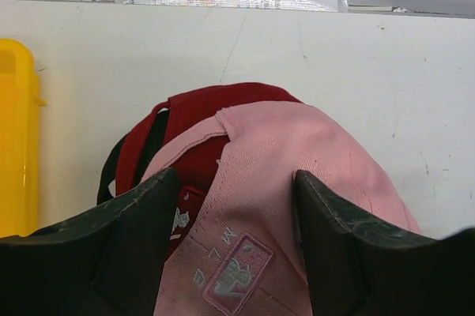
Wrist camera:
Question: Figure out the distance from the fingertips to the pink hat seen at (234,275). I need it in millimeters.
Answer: 44 millimetres.

